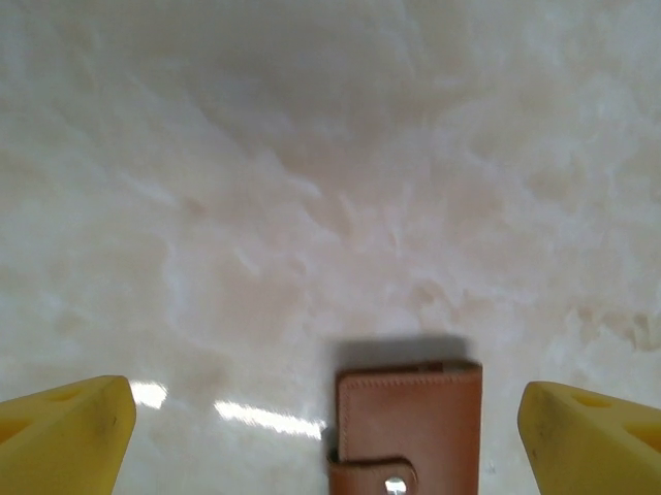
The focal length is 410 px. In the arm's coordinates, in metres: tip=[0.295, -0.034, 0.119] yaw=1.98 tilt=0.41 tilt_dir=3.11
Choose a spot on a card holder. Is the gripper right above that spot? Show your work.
Card holder: pixel (410, 423)
Spot straight below the gripper: (286, 303)
Error right in the image ≈ 0.058 m
Error up in the image ≈ -0.057 m
Image right, in the arm's axes = (cos(yaw), sin(yaw)) = (cos(1.98), sin(1.98)) = (-0.398, 0.917)
Image up, in the arm's axes = (-sin(yaw), cos(yaw)) = (-0.917, -0.398)
Move = error right × image right + error up × image up = 0.058 × (-0.398, 0.917) + (-0.057) × (-0.917, -0.398) = (0.029, 0.076) m
New position = tip + move = (0.295, -0.034) + (0.029, 0.076) = (0.324, 0.042) m
Distance to move = √(0.029² + 0.076²) = 0.081 m
Lined up (within 0.02 m)? 0.081 ≥ 0.02, so no
